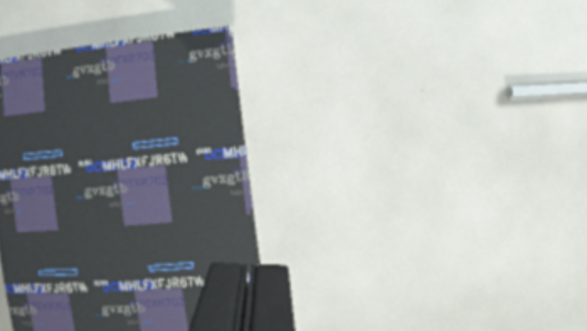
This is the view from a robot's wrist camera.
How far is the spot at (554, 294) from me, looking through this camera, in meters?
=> Close to 0.257 m.
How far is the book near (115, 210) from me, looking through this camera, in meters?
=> Close to 0.240 m.
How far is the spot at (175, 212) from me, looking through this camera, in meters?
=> Close to 0.240 m.
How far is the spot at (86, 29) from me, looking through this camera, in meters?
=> Close to 0.252 m.
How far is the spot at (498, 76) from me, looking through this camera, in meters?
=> Close to 0.252 m.
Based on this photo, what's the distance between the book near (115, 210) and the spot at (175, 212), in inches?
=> approx 1.1 in
